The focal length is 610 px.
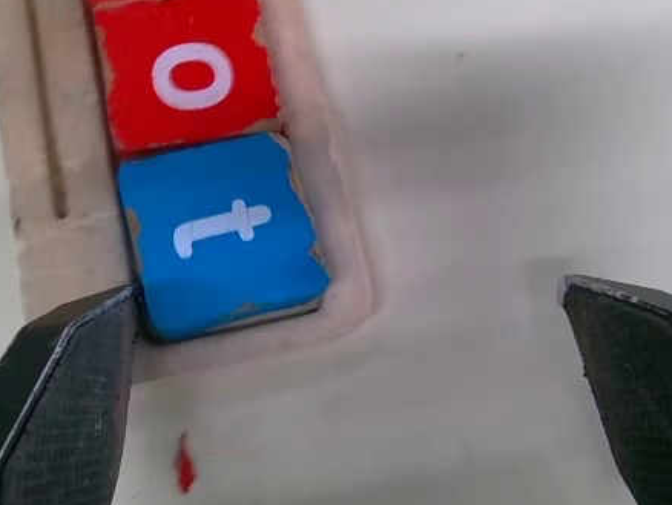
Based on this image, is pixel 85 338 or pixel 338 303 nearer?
pixel 85 338

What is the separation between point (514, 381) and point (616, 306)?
0.028 meters

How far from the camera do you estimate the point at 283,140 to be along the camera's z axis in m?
0.109

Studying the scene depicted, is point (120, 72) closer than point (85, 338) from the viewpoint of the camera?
No

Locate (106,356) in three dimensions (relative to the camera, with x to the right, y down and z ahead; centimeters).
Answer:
(-3.1, 1.4, 8.0)

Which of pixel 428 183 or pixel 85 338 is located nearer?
pixel 85 338

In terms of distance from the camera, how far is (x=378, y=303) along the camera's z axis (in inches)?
4.35

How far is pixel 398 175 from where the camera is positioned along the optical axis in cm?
11.7

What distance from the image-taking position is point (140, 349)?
10.2 centimetres

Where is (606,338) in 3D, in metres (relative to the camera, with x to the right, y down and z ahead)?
(0.040, 0.013, 0.092)

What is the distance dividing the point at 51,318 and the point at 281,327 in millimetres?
41

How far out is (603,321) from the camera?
92mm

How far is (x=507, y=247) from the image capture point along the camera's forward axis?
11.7 centimetres

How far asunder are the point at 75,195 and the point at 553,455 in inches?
3.75

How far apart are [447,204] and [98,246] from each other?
0.064 m

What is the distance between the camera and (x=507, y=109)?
0.125 meters

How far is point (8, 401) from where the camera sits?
6.1cm

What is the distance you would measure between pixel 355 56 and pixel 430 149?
0.080 ft

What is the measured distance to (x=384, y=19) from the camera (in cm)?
12.5

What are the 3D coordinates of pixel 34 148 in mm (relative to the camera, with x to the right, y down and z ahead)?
(-55, -19, 107)

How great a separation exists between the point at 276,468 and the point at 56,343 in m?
0.048
